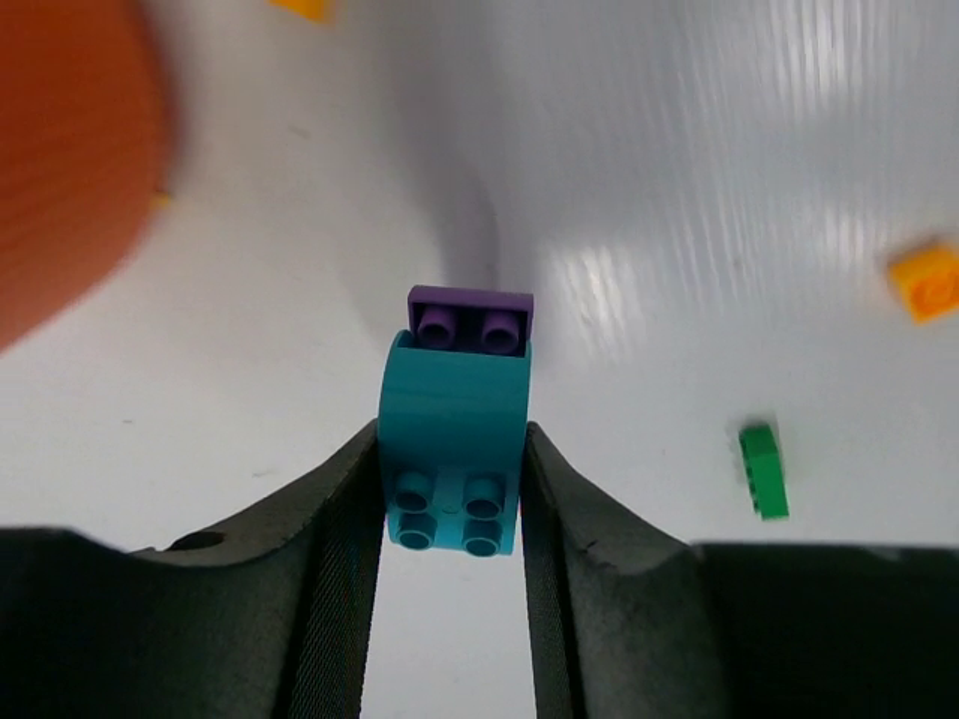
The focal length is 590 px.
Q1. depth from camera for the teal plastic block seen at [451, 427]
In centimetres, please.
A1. Approx. 12.5 centimetres

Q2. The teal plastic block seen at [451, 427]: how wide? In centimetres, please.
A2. Approx. 3.1 centimetres

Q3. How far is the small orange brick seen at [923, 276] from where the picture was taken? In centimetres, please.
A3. Approx. 17.0 centimetres

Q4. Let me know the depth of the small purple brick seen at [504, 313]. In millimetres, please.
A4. Approx. 143 millimetres

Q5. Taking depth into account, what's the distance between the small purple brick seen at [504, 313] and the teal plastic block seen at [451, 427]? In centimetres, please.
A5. Approx. 3.3 centimetres

